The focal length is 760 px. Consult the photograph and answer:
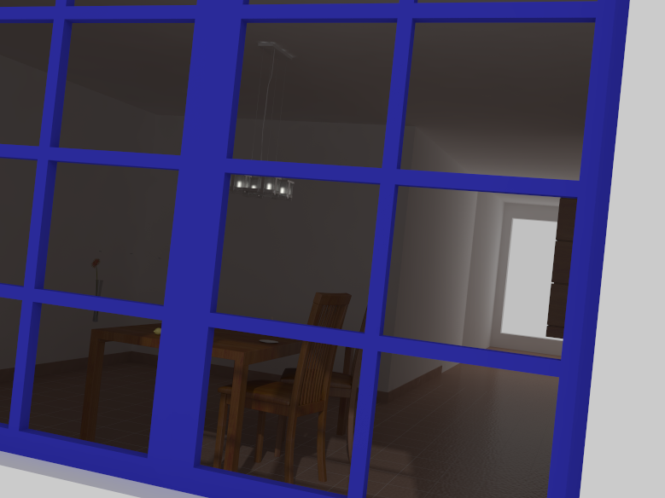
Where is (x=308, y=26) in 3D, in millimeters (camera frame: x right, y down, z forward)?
(-131, -1223, 4171)

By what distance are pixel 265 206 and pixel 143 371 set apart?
1921 mm

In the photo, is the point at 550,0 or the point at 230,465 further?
the point at 230,465

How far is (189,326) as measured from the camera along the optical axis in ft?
5.44

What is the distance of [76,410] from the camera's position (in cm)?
531

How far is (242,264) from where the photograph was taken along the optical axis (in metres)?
7.30

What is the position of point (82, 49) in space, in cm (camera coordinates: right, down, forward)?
(-172, -138, 525)

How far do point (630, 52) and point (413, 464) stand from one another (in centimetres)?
387

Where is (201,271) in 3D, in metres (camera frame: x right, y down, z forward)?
(-0.29, 0.05, 1.66)

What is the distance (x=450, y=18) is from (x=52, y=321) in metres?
5.78

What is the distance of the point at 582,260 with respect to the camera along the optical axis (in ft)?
4.56

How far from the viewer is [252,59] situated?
5018mm

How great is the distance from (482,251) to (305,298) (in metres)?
4.87

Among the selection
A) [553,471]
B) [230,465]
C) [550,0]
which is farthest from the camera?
[230,465]

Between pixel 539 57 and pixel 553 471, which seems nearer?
pixel 553 471

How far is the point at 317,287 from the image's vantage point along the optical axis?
23.1 ft

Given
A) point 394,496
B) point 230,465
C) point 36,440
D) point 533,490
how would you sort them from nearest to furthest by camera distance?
point 36,440
point 230,465
point 394,496
point 533,490

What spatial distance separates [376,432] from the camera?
5551mm

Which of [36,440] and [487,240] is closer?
[36,440]

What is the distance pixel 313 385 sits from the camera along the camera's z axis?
4.10 meters

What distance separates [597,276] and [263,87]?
476cm

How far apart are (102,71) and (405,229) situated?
287 cm

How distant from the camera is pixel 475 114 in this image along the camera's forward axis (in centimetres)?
600
